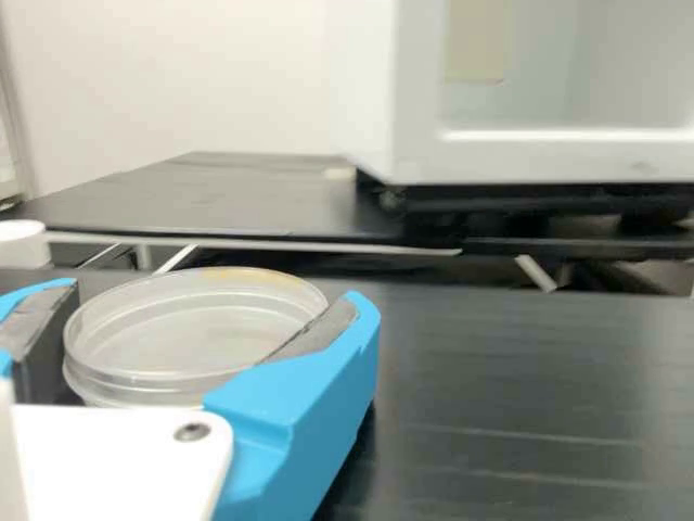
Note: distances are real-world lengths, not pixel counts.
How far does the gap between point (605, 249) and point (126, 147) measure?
0.853 metres

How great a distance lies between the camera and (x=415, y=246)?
380 millimetres

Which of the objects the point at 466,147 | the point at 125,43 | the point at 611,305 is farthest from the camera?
the point at 125,43

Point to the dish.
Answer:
[196, 331]

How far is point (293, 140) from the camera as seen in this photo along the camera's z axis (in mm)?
917

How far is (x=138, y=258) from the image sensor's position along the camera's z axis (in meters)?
0.397

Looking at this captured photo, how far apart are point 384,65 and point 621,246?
0.733 ft

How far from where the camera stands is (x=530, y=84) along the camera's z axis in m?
0.624

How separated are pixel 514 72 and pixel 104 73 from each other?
0.707 m

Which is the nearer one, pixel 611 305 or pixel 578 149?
pixel 611 305

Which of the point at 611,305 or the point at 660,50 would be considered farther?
the point at 660,50

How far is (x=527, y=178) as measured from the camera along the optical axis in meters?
0.369

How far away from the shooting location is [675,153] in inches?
14.50

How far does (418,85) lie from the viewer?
339 mm

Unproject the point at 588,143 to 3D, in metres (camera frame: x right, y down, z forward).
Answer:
(0.178, -0.086, 0.363)

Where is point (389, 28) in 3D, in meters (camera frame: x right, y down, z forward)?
(0.029, -0.155, 0.330)

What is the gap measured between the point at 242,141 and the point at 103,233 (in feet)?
1.826

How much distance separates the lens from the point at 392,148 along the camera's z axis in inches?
13.82
